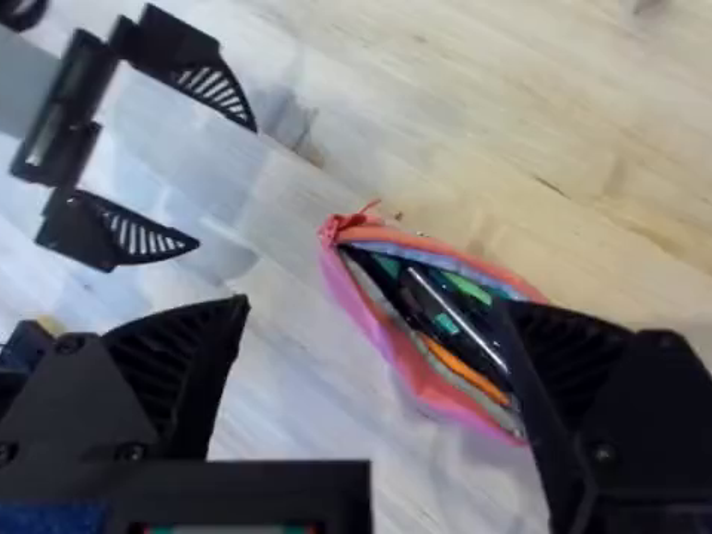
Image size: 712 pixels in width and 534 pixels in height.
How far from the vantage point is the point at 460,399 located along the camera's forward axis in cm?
36.6

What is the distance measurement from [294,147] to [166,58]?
6.21 inches

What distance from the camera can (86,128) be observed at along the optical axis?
36.1 centimetres

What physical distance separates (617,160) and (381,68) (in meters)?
0.216

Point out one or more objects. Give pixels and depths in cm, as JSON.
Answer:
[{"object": "bag", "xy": [439, 327], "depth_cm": 41.4}]

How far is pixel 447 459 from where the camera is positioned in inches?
17.08

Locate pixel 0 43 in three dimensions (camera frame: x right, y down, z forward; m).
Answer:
(-0.202, -0.127, 0.309)

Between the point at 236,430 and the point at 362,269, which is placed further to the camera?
the point at 236,430

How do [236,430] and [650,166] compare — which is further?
[236,430]

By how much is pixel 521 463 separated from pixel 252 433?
0.227m

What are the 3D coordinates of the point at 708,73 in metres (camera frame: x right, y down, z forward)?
(0.270, -0.149, 0.410)

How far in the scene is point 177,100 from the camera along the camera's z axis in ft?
1.789

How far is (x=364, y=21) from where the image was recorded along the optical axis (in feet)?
1.633

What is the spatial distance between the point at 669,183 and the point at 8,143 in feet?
2.156

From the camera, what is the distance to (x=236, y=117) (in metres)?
0.400

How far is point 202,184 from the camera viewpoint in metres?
0.525

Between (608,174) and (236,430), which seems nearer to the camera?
(608,174)

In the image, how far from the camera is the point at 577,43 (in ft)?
1.445
